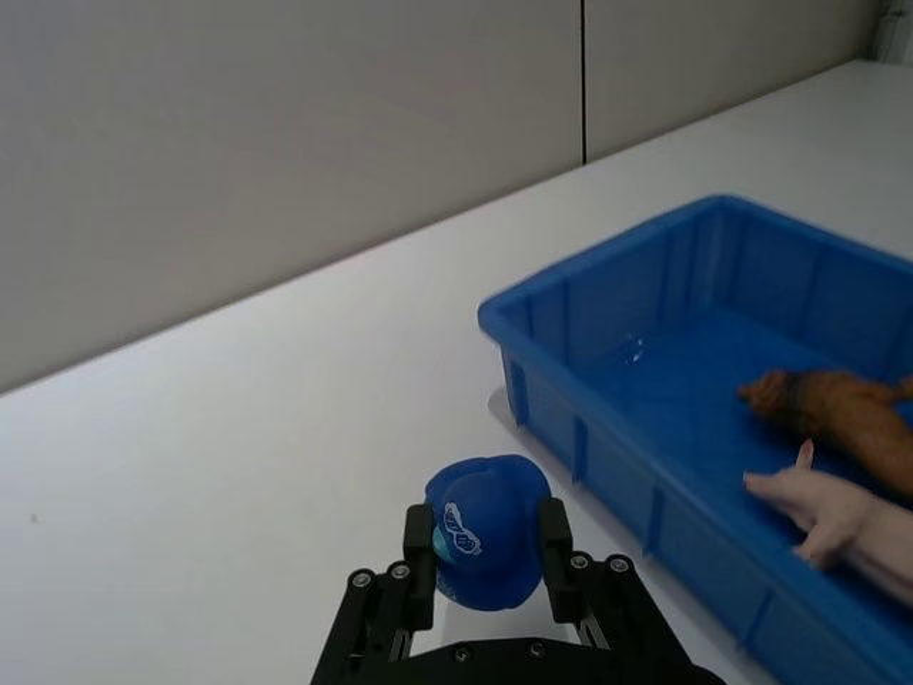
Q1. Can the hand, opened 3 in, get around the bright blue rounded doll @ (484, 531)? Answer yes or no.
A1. Yes

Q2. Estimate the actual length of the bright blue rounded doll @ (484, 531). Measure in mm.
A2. 45 mm

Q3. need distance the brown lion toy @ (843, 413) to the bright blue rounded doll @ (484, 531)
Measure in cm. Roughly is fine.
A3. 17 cm

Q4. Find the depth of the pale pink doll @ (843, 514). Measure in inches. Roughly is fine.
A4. 8 in

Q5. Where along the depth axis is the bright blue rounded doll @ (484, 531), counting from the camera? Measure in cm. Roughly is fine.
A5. 16 cm

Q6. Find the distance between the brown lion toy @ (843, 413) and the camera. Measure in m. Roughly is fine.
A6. 0.24 m

